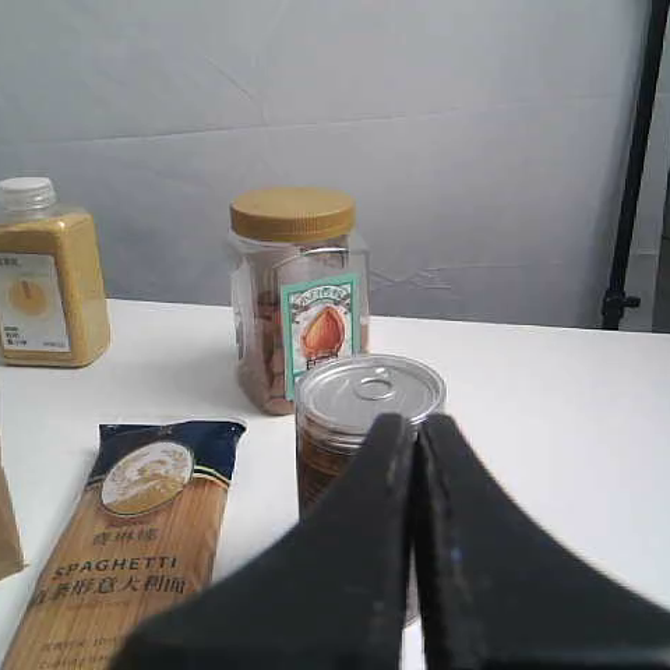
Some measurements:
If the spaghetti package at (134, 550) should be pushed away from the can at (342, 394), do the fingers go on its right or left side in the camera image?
right

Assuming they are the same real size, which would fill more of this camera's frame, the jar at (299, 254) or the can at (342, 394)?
the can

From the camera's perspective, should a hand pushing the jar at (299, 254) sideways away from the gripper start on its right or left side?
right

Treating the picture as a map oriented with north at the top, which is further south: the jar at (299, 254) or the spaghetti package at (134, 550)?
the spaghetti package

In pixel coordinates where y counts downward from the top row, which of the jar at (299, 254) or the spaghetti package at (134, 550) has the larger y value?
the spaghetti package

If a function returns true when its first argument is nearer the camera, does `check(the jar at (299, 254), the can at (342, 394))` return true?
no

